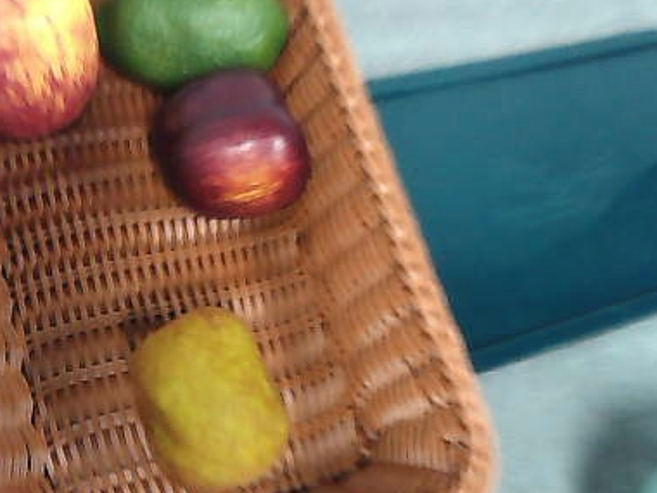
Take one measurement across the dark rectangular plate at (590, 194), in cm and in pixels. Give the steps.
True span ≈ 16.3 cm
Edge pixels: (543, 51), (634, 316)
Span in the image = sqrt((634 - 543)^2 + (316 - 51)^2) = 280 px
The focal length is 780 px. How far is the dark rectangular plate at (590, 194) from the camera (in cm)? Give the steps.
Distance from the camera = focal length * true span / span in the image = 780 * 16.3 / 280 = 45.4 cm
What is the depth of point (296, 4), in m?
0.353
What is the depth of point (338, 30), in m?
0.350
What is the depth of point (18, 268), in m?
0.329
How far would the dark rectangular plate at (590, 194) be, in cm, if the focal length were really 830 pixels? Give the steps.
Distance from the camera = focal length * true span / span in the image = 830 * 16.3 / 280 = 48.3 cm
